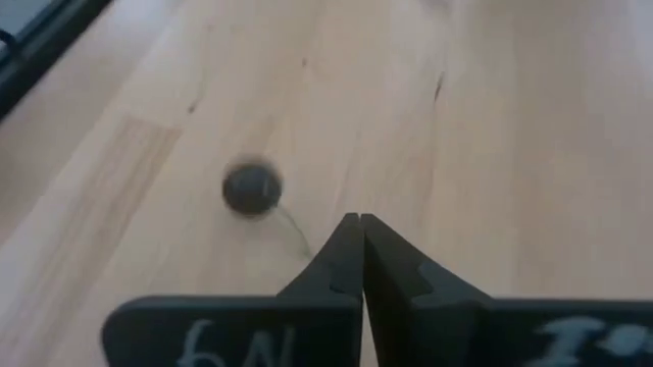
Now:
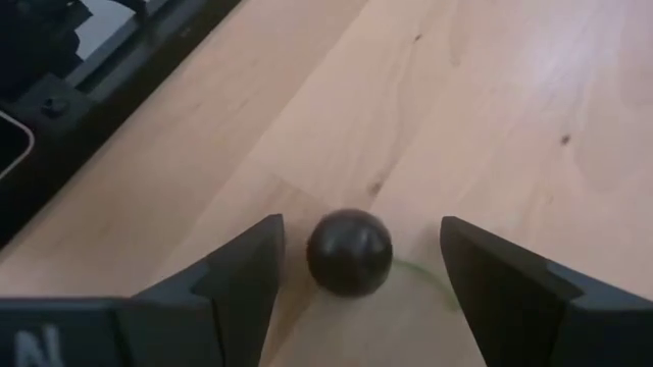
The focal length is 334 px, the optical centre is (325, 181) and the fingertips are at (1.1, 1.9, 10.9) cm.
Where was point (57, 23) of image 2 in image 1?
out of view
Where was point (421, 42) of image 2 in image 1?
[213, 29]
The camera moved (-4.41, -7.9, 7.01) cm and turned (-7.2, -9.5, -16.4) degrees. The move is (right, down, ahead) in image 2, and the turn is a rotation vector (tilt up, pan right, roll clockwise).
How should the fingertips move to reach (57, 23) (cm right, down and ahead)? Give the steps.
Match in image 1: out of view, so can't triangulate
Depth by eye: about 10.9 cm
Right of the camera: about -8.9 cm
Down from the camera: about -5.2 cm
Offset = (right, down, depth) - fingertips = (-8.9, -5.2, 10.9) - (1.1, 1.9, 10.9) = (-10.0, -7.1, 0.0) cm
Between the fingers? no
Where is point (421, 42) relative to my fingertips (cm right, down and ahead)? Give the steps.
Match in image 1: (213, 29)
Lens distortion: small
Corrected for the turn = (213, 29) rotated by (7.2, 9.5, 16.4) degrees = (320, -38)
Disparity in x = 320 - 421 = -101 px
Pixels from centre = 320 - 325 = -5 px
Depth = (focal length * move right - pixels from centre * move ahead) / disparity = (334 * (-4.41) - (-5) * 7.01) / (-101) = (-1472.94 - (-35.05)) / (-101) = -1437.89 / (-101) = 14.2 cm
Right of the camera = (x - centre x) * depth / focal length = (421 - 325) * 14.2 / 334 = 4.1 cm
Down from the camera = (y - centre y) * depth / focal length = (42 - 181) * 14.2 / 334 = -5.9 cm
Offset = (right, down, depth) - fingertips = (4.1, -5.9, 14.2) - (1.1, 1.9, 10.9) = (3.0, -7.8, 3.3) cm
Between the fingers? no
